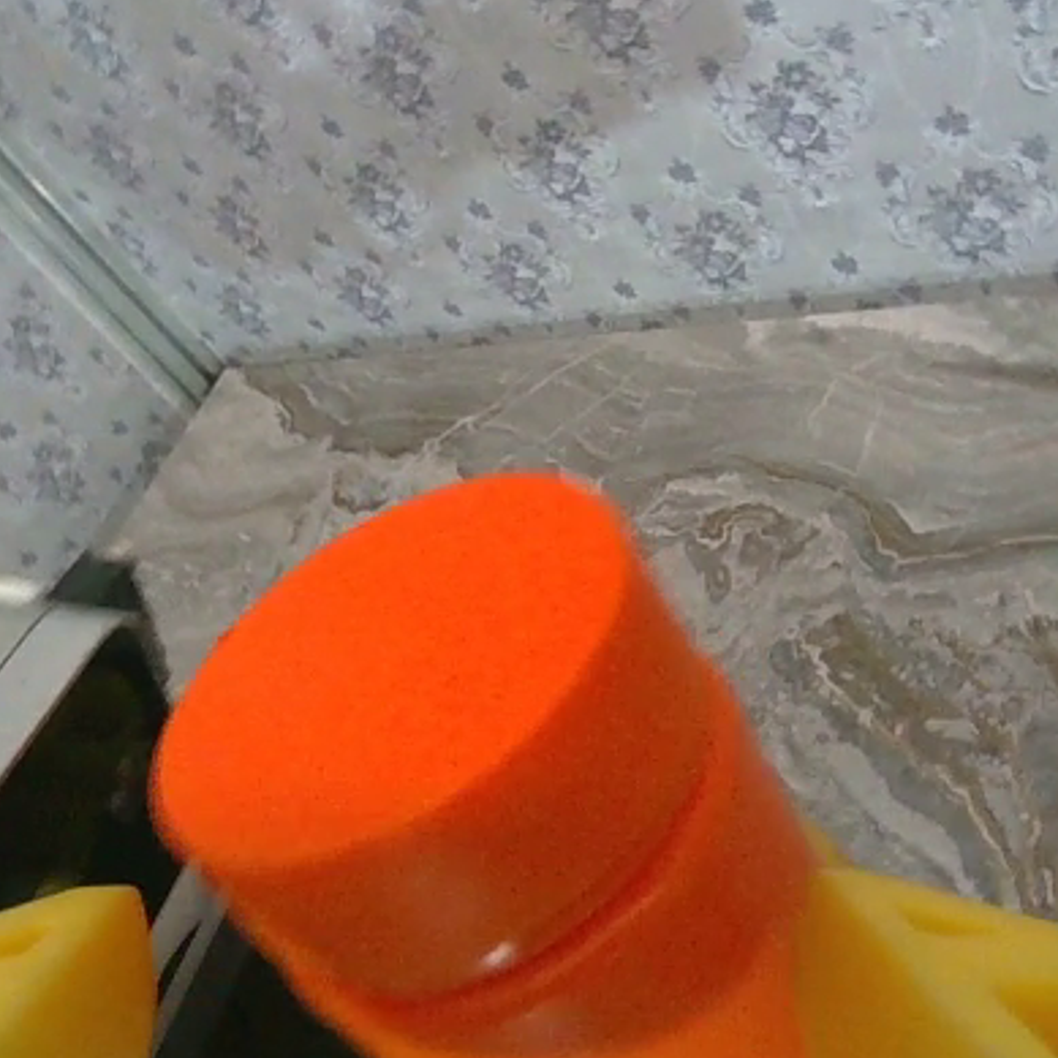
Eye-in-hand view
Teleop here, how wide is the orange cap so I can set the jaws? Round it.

~0.04 m

